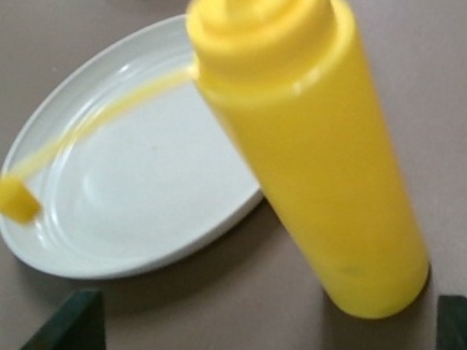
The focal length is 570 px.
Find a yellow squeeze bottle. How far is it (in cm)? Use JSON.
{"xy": [285, 78], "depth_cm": 14.2}
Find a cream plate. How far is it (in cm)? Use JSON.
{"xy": [157, 184], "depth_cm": 32.4}
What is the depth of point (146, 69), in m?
0.40
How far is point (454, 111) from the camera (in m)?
0.30
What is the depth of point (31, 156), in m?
0.35
